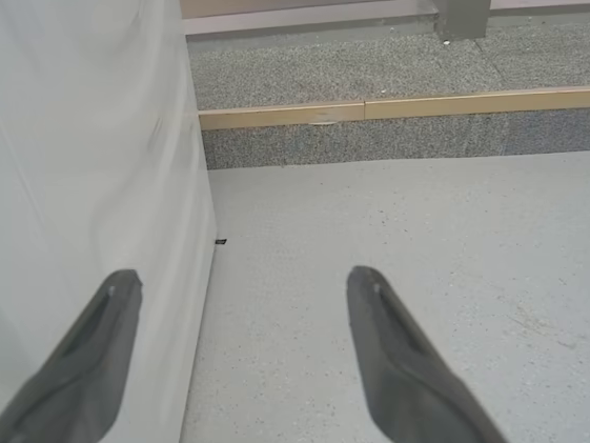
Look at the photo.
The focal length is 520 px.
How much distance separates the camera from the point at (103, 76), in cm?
~34.5 centimeters
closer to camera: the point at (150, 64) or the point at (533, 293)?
the point at (150, 64)
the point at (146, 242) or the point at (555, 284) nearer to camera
the point at (146, 242)
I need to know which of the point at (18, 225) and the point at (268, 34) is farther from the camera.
the point at (268, 34)
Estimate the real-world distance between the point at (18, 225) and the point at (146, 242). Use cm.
~19.7 centimeters
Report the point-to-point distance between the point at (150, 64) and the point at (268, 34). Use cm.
~67.7 centimeters
